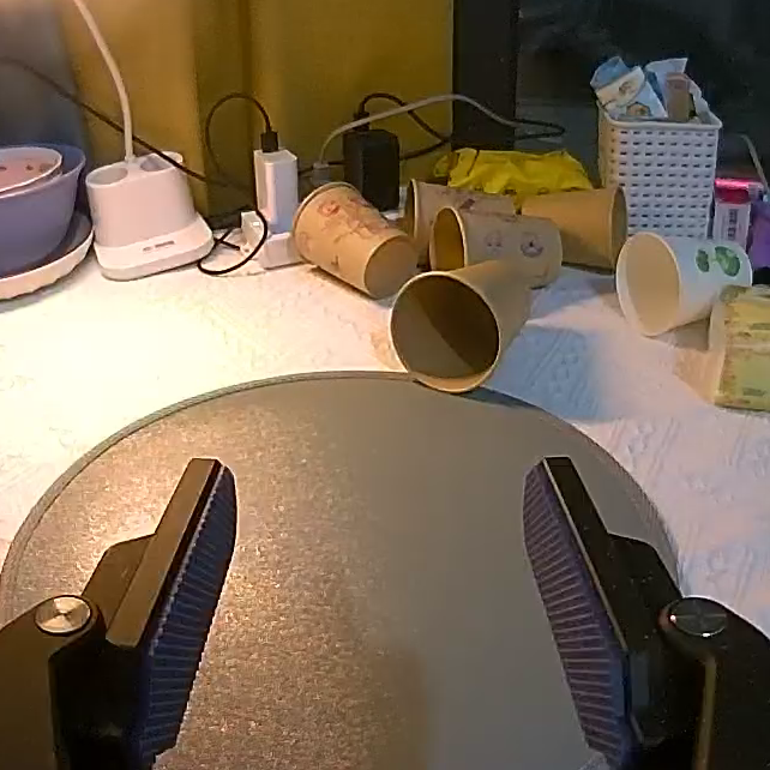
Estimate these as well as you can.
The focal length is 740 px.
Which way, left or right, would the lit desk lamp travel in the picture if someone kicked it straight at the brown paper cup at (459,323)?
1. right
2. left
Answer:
1
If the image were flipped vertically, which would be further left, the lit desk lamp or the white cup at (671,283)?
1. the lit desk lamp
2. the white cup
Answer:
1
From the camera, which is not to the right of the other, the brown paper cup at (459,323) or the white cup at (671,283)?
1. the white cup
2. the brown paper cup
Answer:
2
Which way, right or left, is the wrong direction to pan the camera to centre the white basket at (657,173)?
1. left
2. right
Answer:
1
